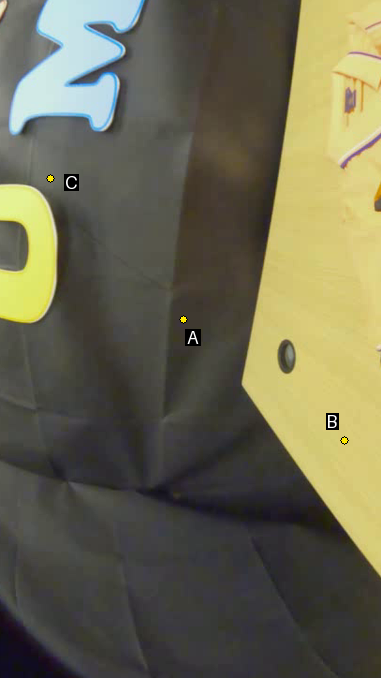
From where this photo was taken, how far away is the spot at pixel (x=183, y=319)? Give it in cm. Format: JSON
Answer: {"value_cm": 63.3}
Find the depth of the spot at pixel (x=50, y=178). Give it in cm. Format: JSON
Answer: {"value_cm": 47.4}
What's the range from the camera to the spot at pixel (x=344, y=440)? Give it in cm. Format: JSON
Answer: {"value_cm": 32.5}
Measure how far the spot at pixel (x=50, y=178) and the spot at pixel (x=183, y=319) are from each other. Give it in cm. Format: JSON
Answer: {"value_cm": 43.7}
